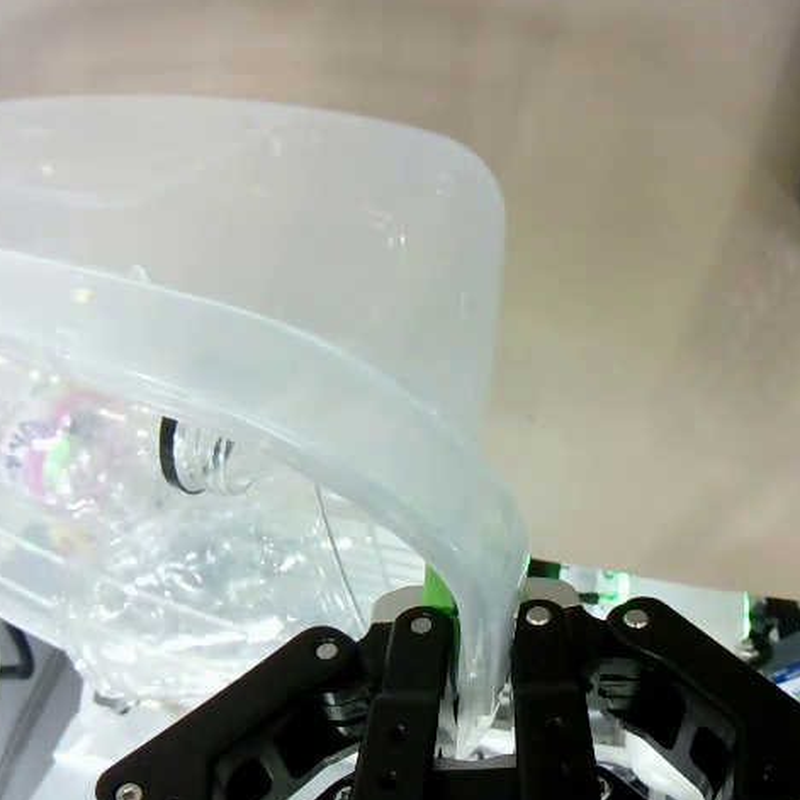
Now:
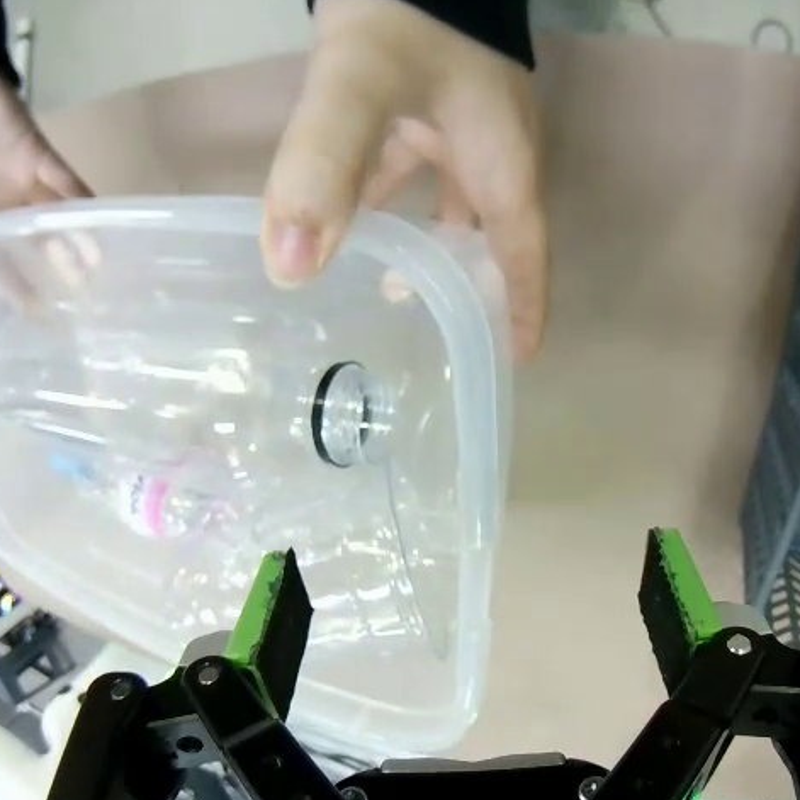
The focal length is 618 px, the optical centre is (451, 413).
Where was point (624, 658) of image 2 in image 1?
[628, 384]
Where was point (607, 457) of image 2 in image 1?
[633, 74]
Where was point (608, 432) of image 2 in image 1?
[638, 36]
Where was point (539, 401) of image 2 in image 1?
out of view
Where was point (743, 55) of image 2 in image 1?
out of view
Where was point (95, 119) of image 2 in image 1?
out of view
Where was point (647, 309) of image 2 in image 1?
out of view
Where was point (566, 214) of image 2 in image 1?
out of view
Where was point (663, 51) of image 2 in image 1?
out of view
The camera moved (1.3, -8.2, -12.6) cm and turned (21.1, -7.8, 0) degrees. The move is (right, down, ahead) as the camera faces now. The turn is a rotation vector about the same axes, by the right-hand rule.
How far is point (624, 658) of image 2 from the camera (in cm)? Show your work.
Match in image 1: (628, 384)
Lens distortion: too large to triangulate
Estimated depth ≈ 42.7 cm
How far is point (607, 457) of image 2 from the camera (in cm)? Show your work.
Match in image 1: (633, 74)
Lens distortion: too large to triangulate
Estimated depth ≈ 37.5 cm
